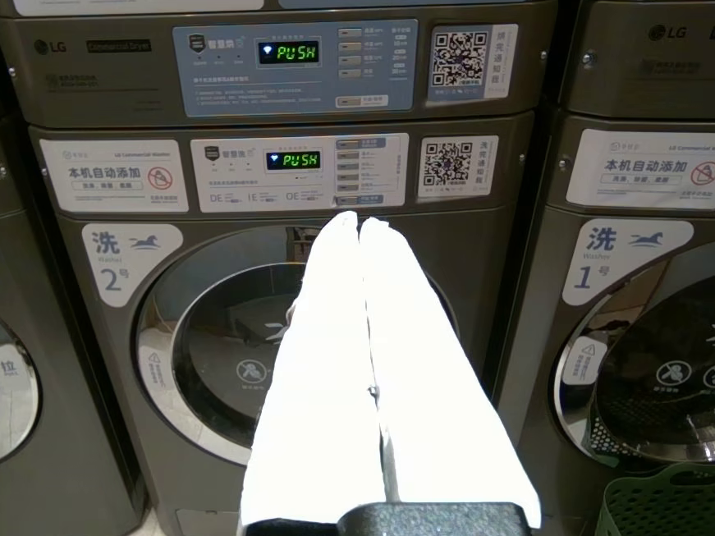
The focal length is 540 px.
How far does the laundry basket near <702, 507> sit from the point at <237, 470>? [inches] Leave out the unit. 35.2
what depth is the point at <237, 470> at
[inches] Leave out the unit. 41.7
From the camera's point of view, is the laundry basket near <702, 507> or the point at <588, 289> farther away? laundry basket near <702, 507>
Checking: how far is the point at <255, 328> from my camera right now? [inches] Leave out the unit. 34.8
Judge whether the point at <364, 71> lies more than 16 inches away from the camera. Yes
